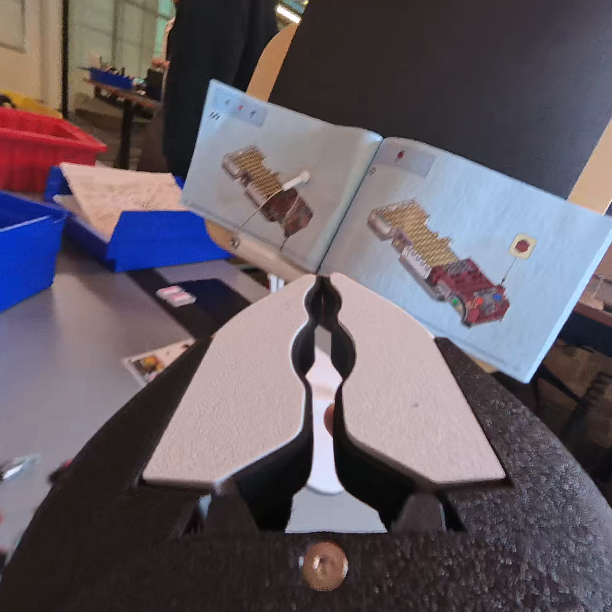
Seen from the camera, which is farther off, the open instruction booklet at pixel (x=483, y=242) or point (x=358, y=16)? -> Point (x=358, y=16).
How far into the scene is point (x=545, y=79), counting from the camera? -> Roughly 26.6 centimeters.
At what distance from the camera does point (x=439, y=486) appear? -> Roughly 6.2 centimeters.
